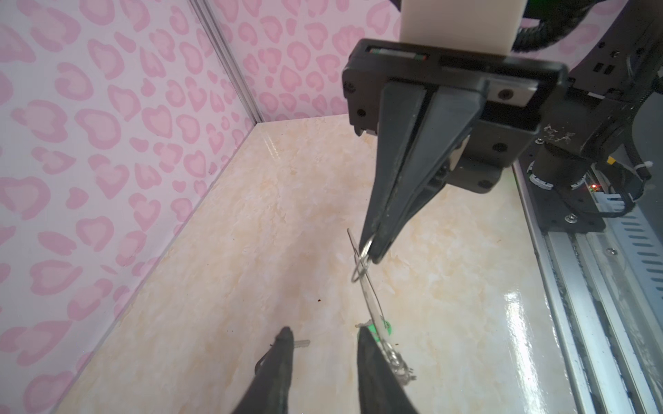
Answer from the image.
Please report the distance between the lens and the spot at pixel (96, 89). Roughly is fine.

The depth is 45 cm.

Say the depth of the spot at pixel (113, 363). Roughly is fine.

About 41 cm.

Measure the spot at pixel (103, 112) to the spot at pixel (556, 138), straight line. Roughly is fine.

Just about 77 cm.

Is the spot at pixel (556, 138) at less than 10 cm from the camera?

no

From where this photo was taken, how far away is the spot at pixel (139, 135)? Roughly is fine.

Approximately 52 cm.

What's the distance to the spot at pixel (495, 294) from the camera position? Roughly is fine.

Close to 32 cm.

